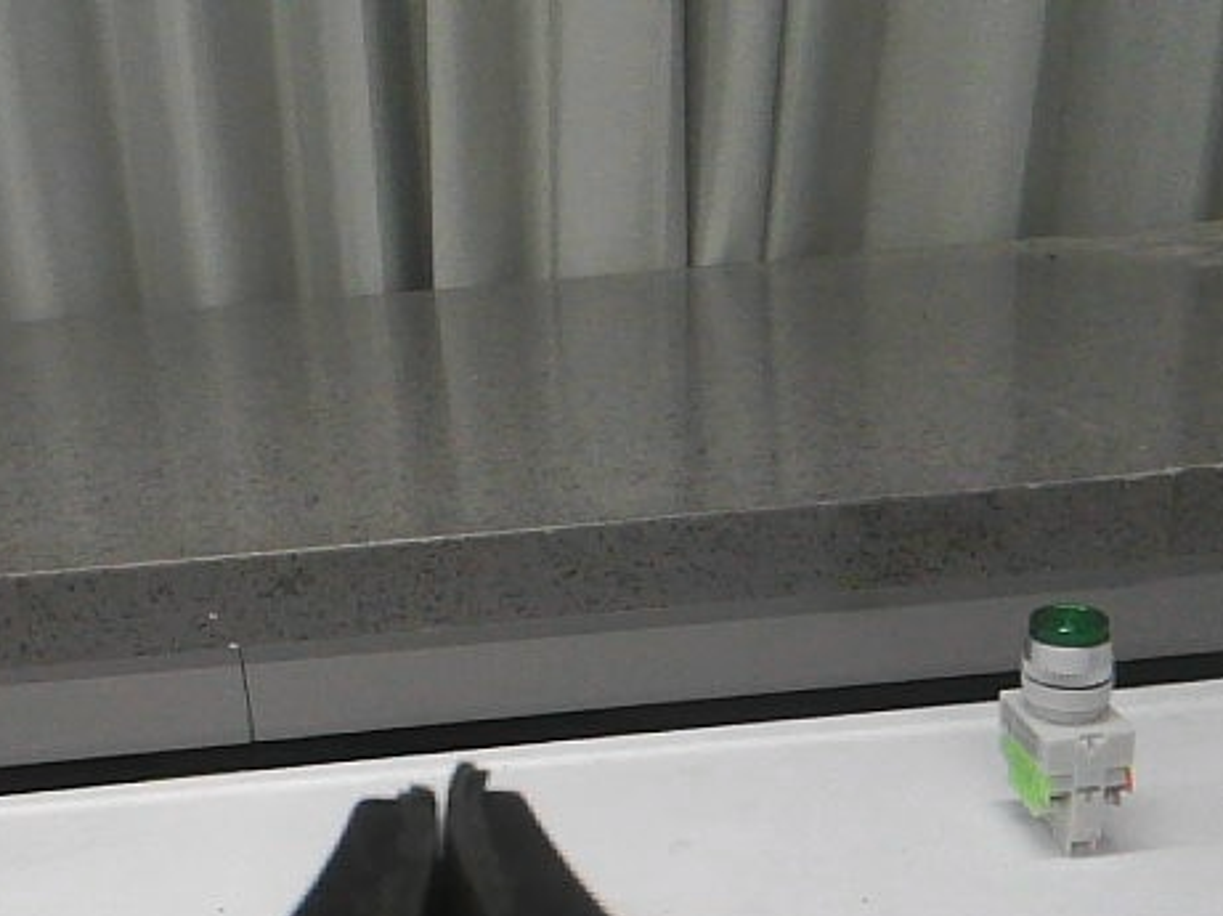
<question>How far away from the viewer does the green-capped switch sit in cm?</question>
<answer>~43.2 centimeters.</answer>
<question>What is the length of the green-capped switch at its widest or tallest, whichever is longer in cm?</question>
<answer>~8.3 centimeters.</answer>
